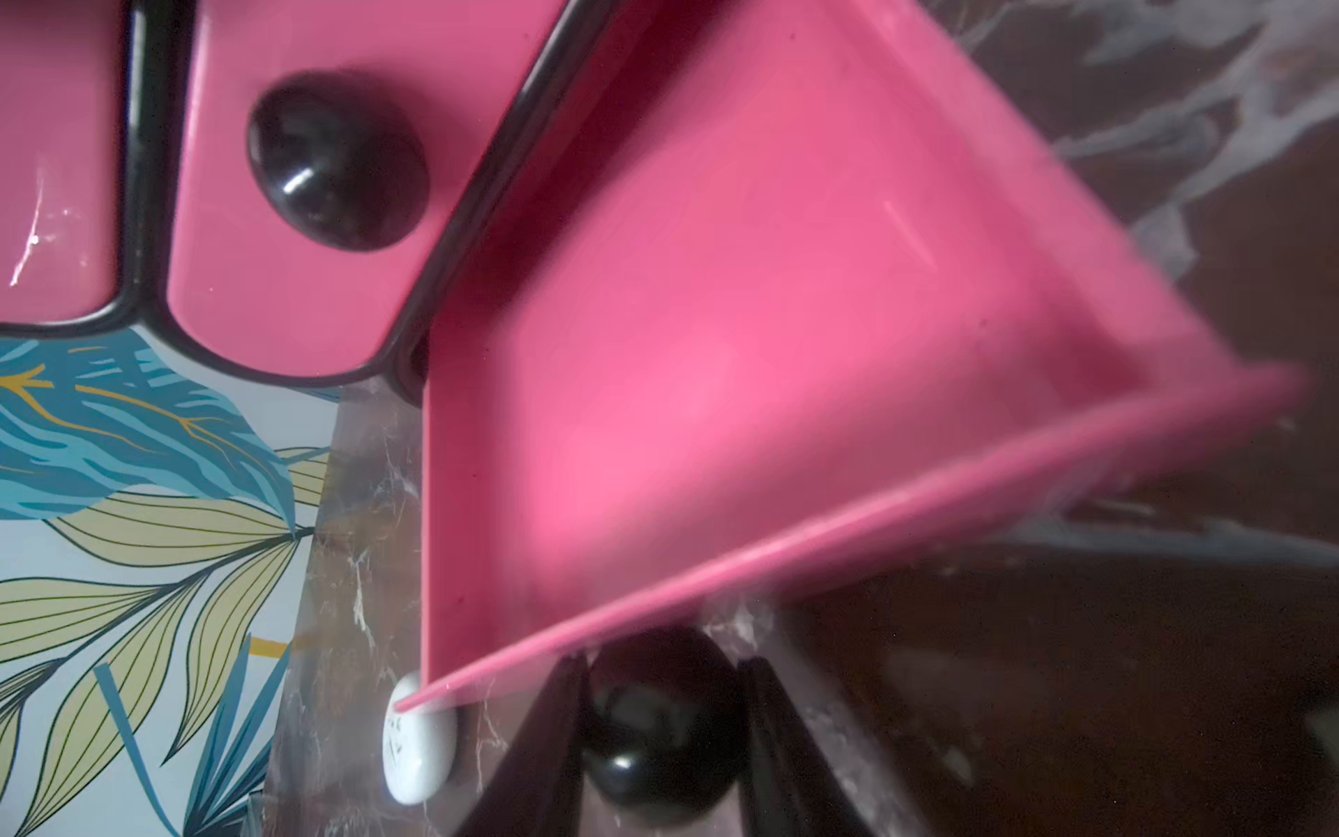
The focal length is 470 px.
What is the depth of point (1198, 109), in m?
0.076
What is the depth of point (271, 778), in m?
0.463
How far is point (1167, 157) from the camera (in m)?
0.077
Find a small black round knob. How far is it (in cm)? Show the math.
Pixel: (332, 144)
Edge pixels: (270, 202), (407, 122)
Size in pixels = √((407 − 270)² + (202 − 122)²) = 159 px
Actual size ≈ 2.9 cm
Distance = focal length × actual size ÷ size in pixels = 470 × 2.9 ÷ 159 = 8.6 cm
